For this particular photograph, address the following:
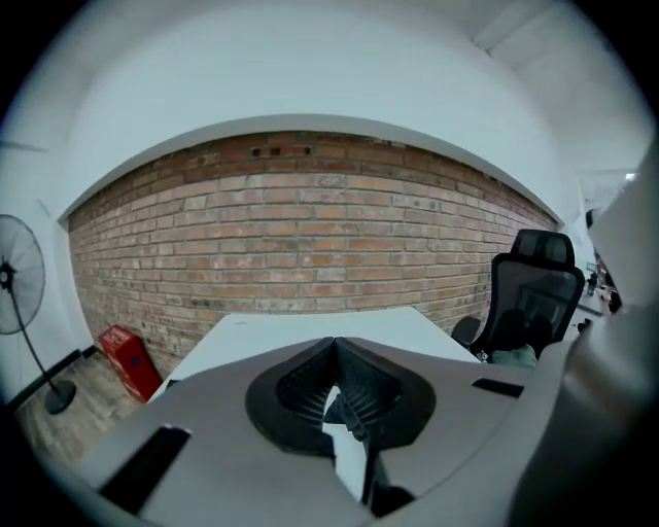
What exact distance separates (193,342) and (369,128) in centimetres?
114.3

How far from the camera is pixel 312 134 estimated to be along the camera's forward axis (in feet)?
1.55

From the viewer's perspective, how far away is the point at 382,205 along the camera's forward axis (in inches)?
21.71

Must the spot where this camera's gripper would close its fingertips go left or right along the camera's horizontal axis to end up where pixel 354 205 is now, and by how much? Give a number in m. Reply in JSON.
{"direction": "right", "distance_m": 0.081}

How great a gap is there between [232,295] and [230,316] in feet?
0.28

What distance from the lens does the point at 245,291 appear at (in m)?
0.55

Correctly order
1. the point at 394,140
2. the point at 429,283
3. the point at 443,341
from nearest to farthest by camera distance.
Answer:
the point at 443,341
the point at 394,140
the point at 429,283

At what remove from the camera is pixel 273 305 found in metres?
0.56

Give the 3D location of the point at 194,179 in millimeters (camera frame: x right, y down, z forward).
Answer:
(-530, -323, 447)

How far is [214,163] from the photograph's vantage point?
44.8 centimetres

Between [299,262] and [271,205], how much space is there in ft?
0.75

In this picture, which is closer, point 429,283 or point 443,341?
point 443,341

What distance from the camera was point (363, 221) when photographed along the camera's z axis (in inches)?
21.93

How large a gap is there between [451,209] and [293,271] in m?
0.74

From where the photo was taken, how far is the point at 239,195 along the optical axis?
48.6cm

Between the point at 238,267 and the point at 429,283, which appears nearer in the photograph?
the point at 238,267

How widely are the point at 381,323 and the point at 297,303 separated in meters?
0.32

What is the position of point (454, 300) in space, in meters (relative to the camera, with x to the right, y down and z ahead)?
(0.642, 0.195, 0.669)

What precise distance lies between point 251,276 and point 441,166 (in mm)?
923

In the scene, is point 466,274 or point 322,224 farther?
point 466,274

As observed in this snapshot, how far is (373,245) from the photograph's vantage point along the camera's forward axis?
22.56 inches

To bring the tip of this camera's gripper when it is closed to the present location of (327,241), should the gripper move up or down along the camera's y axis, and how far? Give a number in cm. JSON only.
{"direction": "up", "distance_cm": 12.9}

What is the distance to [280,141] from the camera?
467 mm

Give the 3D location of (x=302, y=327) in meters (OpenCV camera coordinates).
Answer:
(-0.095, 0.221, 0.499)

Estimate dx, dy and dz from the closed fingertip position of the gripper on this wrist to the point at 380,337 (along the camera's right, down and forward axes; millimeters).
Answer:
(149, 181, 337)

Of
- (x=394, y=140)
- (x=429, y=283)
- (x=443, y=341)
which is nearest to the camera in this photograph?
(x=443, y=341)

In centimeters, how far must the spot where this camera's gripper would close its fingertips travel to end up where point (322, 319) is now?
47.5
